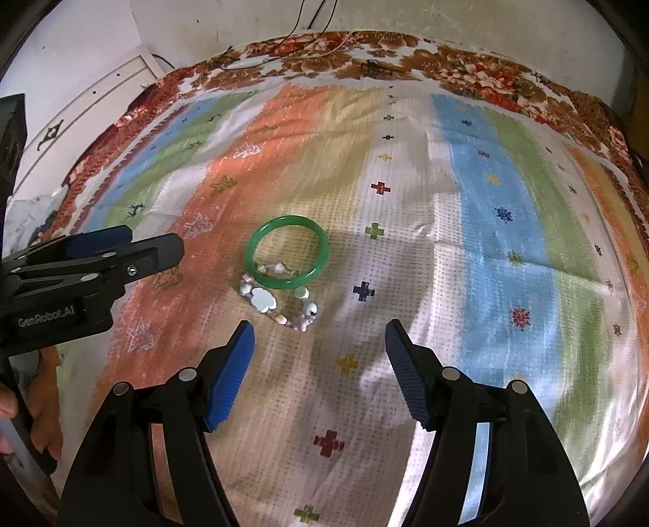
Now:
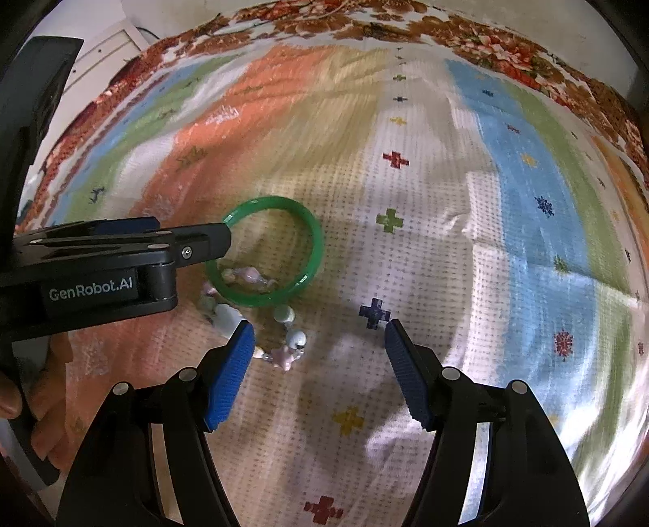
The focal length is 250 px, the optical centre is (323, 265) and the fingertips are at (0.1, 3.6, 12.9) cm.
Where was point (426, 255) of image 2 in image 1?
[399, 253]
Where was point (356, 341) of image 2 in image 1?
[351, 309]
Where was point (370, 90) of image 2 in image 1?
[364, 130]
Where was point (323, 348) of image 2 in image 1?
[329, 314]
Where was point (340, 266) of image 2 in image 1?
[340, 261]
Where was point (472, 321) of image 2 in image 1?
[434, 296]
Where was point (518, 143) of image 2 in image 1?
[485, 166]
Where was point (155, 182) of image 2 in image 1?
[193, 202]
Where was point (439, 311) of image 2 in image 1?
[409, 289]
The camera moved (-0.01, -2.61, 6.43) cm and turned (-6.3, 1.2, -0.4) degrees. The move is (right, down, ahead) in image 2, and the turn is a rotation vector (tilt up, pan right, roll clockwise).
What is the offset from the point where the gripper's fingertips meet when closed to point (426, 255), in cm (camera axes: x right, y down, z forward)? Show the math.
Match in image 1: (399, 253)
Lens distortion: small
With the camera's turn undone = (399, 253) rotated by (6.3, -1.2, 0.4) degrees = (394, 226)
Shift in x = 394 - 426 = -32 px
Pixels from centre = 394 - 323 = 71 px
Depth = (focal length × move right - pixels from centre × move ahead) / shift = (250 × (-0.01) - 71 × 6.43) / (-32) = (-2.5 - 456.53) / (-32) = -459.03 / (-32) = 14.3 cm
Right of the camera ≈ 6.3 cm
Down from the camera ≈ -0.6 cm
Offset = (right, down, depth) - fingertips = (6.3, -0.6, 14.3) - (0.1, 3.6, 12.9) = (6.2, -4.2, 1.4) cm
Between the fingers? no
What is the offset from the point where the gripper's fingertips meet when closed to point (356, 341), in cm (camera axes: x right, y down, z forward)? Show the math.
Match in image 1: (351, 309)
Lens distortion: small
With the camera's turn undone = (351, 309) rotated by (6.3, -1.2, 0.4) degrees = (345, 281)
Shift in y = 281 - 341 = -60 px
Pixels from centre = 281 - 265 = 16 px
Depth = (focal length × move down - pixels from centre × move ahead) / shift = (250 × (-2.61) - 16 × 6.43) / (-60) = (-652.5 - 102.88) / (-60) = -755.38 / (-60) = 12.6 cm
Right of the camera ≈ 1.7 cm
Down from the camera ≈ 4.0 cm
Offset = (right, down, depth) - fingertips = (1.7, 4.0, 12.6) - (0.1, 3.6, 12.9) = (1.6, 0.4, -0.3) cm
Between the fingers? yes
